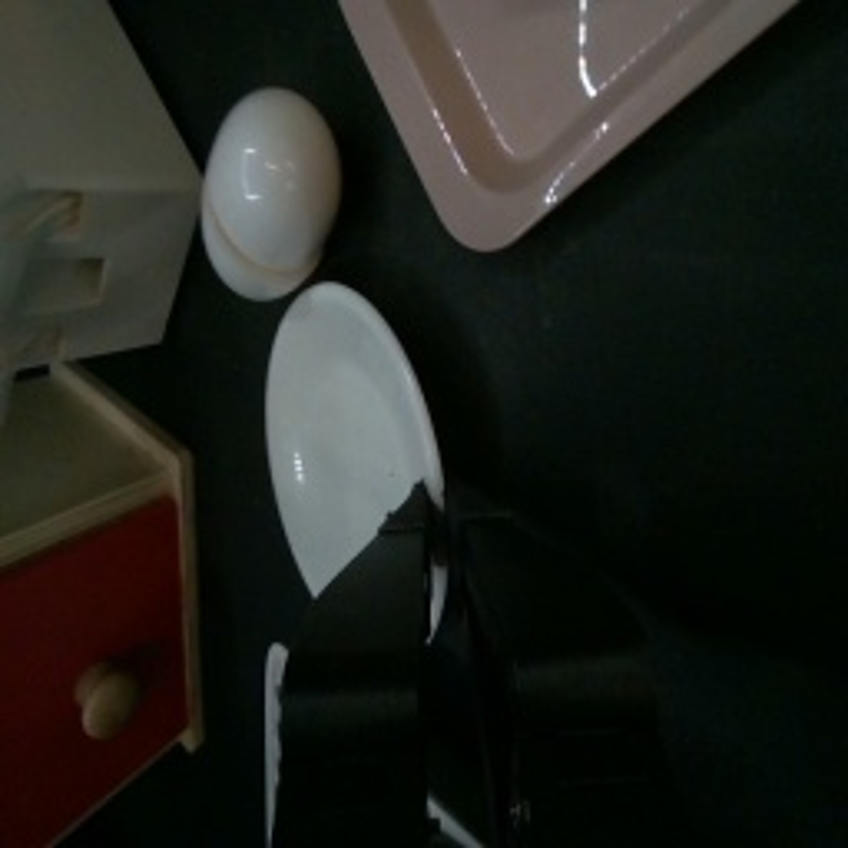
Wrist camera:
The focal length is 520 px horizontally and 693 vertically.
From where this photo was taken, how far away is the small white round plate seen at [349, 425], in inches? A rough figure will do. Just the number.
7
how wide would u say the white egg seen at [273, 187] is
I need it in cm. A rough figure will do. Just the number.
4
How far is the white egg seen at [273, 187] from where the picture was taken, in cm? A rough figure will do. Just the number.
14
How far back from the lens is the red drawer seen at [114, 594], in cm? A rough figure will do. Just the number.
24
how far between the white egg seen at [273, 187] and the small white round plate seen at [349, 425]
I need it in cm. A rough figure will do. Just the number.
6
